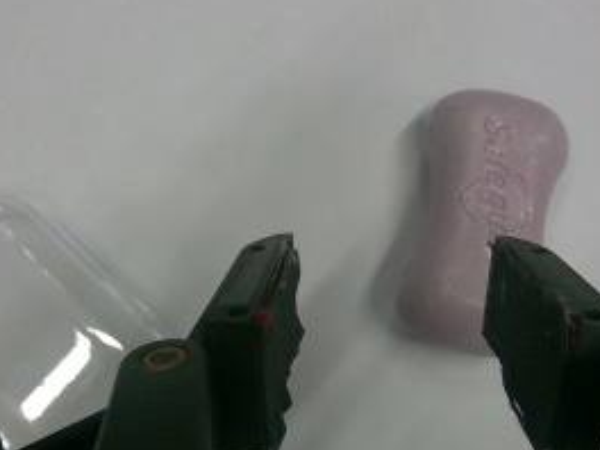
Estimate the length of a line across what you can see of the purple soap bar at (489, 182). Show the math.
Actual span ≈ 8.6 cm
Endpoints: (457, 345), (507, 95)
Apparent span = √((507 - 457)² + (345 - 95)²) = 255 px
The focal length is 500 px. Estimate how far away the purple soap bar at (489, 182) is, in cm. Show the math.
Distance from the camera = focal length × actual span / apparent span = 500 × 8.6 / 255 = 16.9 cm
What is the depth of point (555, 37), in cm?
20.9
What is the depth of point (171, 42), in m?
0.204
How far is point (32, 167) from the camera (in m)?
0.191
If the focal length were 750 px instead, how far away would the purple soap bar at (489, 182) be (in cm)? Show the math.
Distance from the camera = focal length × actual span / apparent span = 750 × 8.6 / 255 = 25.3 cm
